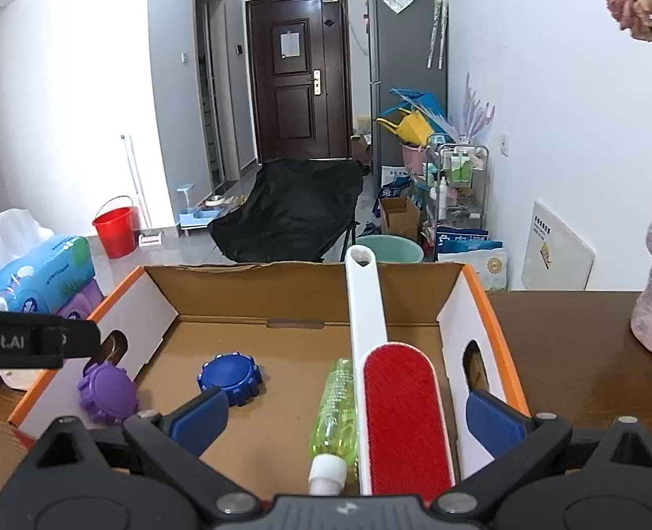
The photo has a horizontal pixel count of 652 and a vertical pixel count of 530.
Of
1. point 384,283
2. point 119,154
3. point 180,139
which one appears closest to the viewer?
point 384,283

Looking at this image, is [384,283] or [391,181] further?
[391,181]

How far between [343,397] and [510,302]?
0.248 m

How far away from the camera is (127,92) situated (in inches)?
84.74

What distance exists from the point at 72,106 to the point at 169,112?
0.807 meters

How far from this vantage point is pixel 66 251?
0.329 metres

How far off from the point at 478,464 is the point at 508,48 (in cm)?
166.7

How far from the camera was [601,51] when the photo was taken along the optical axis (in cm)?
66.6

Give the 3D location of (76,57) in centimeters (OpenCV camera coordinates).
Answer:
(-183.2, -156.9, 200.5)

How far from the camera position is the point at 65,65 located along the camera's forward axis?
6.650ft

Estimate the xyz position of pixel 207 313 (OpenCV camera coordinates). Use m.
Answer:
(-0.125, 0.049, 0.384)

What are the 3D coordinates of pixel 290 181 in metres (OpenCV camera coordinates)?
(-0.151, -0.356, 1.576)

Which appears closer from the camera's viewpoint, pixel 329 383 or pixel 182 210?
pixel 329 383

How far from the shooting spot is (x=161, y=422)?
0.288 ft

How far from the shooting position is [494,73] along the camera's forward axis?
149.8 centimetres

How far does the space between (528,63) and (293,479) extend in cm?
150.3

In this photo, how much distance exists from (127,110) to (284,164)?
4.982 feet

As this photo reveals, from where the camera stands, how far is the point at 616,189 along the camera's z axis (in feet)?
2.322

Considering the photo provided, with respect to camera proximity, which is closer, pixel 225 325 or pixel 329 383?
pixel 329 383

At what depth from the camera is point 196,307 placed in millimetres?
382

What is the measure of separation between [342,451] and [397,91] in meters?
2.362

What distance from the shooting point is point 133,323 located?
0.327 m

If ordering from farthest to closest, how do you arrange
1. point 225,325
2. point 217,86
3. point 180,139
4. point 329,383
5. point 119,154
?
point 217,86, point 180,139, point 119,154, point 225,325, point 329,383
